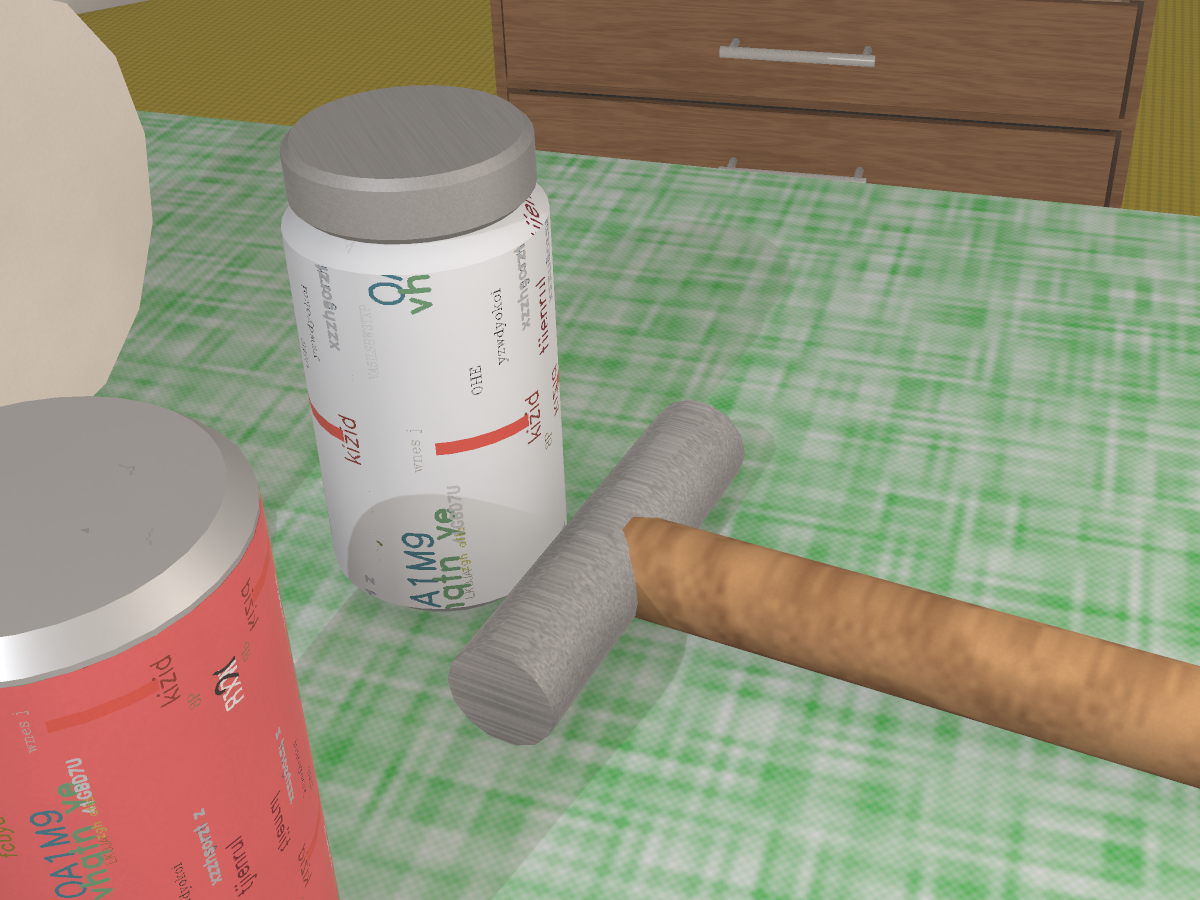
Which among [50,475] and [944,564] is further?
[944,564]

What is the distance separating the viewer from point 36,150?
0.303 metres

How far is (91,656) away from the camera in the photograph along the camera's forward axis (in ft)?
0.644

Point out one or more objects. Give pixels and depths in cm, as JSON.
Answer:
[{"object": "jar", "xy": [427, 339], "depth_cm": 33.1}]

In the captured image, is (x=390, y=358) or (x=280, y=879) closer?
(x=280, y=879)

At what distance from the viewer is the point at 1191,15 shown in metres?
3.235

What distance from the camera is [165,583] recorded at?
8.01 inches

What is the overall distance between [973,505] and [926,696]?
0.088 meters

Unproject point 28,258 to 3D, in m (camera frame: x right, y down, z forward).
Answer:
(-0.114, -0.038, 0.305)

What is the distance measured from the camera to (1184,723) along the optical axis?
31.4 cm

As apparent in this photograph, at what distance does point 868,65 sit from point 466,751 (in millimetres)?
1246

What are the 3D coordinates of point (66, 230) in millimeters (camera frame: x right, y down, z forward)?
(-111, -45, 316)

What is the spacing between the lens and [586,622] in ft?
1.133

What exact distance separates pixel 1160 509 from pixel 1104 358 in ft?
0.255

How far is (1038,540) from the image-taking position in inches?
15.70

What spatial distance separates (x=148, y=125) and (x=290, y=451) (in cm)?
26.9

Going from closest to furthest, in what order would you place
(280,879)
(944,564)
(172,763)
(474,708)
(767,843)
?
(172,763) < (280,879) < (767,843) < (474,708) < (944,564)

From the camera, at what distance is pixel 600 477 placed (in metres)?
0.428
